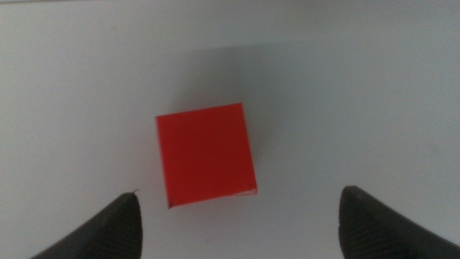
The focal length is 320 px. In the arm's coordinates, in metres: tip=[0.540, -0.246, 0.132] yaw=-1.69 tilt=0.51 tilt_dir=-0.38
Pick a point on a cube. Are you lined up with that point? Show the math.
Cube: pixel (206, 155)
Going straight down, the gripper lands at: (225, 195)
Error right in the picture ~ -0.010 m
Error up in the picture ~ 0.022 m
Picture right, in the arm's axes = (cos(yaw), sin(yaw)) = (cos(-1.69), sin(-1.69)) = (-0.119, -0.993)
Picture up, in the arm's axes = (-sin(yaw), cos(yaw)) = (0.993, -0.119)
Move = error right * picture right + error up * picture up = -0.010 * (-0.119, -0.993) + 0.022 * (0.993, -0.119) = (0.023, 0.007) m
Goal = tip + move = (0.540, -0.246) + (0.023, 0.007) = (0.563, -0.239) m
Distance to move = sqrt(0.023**2 + 0.007**2) = 0.024 m
Lined up (within 0.02 m)? 0.024 >= 0.02, so no
